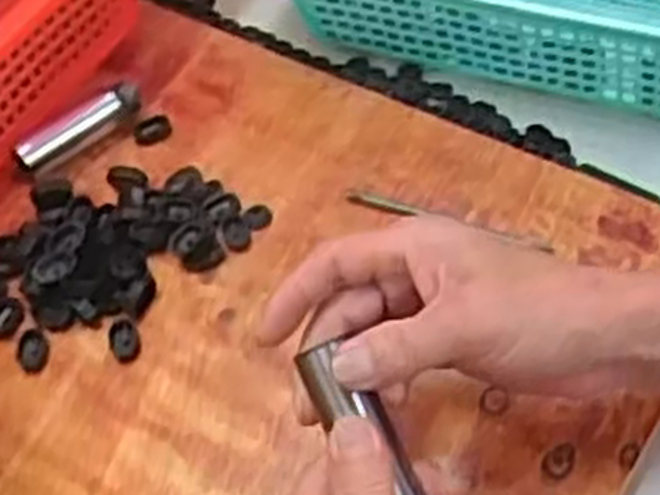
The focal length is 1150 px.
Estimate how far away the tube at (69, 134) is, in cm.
66.0
